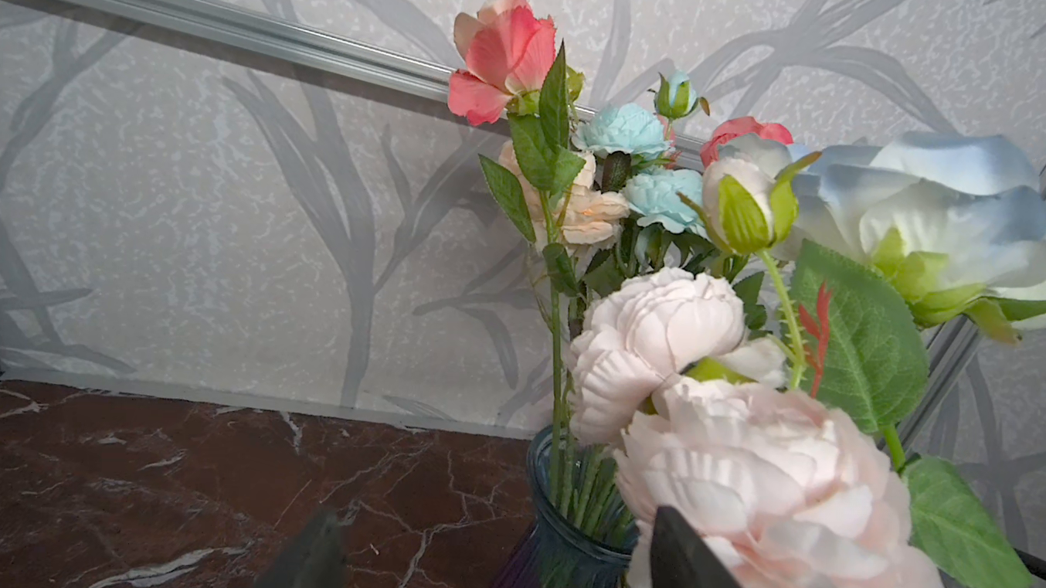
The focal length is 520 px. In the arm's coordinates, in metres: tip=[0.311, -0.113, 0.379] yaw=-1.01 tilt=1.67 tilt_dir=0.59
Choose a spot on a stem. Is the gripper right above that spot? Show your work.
Stem: at (788, 308)
Where the gripper would land: below the image
Offset right in the image ≈ 0.094 m
Offset up in the image ≈ 0.082 m
Image right, in the arm's axes = (cos(yaw), sin(yaw)) = (cos(-1.01), sin(-1.01)) = (0.532, -0.847)
Image up, in the arm's axes = (-sin(yaw), cos(yaw)) = (0.847, 0.532)
Move = offset right * image right + offset up * image up = 0.094 * (0.532, -0.847) + 0.082 * (0.847, 0.532) = (0.119, -0.036) m
New position = tip + move = (0.311, -0.113) + (0.119, -0.036) = (0.430, -0.149) m
Length of the move = sqrt(0.119^2 + (-0.036)^2) = 0.124 m
Lined up (within 0.02 m)? 0.124 >= 0.02, so no
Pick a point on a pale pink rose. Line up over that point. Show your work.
Pale pink rose: at (768, 469)
Where the gripper would land: below the image
Offset right in the image ≈ 0.061 m
Offset up in the image ≈ 0.021 m
Image right, in the arm's axes = (cos(yaw), sin(yaw)) = (cos(-1.01), sin(-1.01)) = (0.532, -0.847)
Image up, in the arm's axes = (-sin(yaw), cos(yaw)) = (0.847, 0.532)
Move = offset right * image right + offset up * image up = 0.061 * (0.532, -0.847) + 0.021 * (0.847, 0.532) = (0.050, -0.040) m
New position = tip + move = (0.311, -0.113) + (0.050, -0.040) = (0.361, -0.153) m
Length of the move = sqrt(0.050^2 + (-0.040)^2) = 0.064 m
Lined up to begin with (within 0.02 m)? 0.064 >= 0.02, so no
